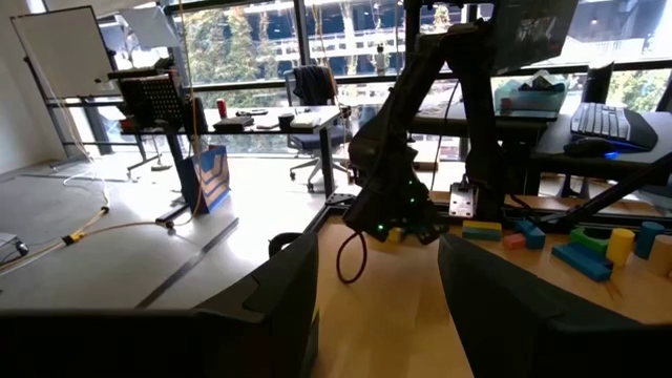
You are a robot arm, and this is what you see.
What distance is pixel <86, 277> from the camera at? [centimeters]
217.0
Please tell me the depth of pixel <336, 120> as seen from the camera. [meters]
2.417
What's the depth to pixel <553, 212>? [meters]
0.722
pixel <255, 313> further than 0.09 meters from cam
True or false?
False
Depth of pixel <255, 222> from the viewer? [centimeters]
272.0
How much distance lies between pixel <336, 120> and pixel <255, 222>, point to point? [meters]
1.037
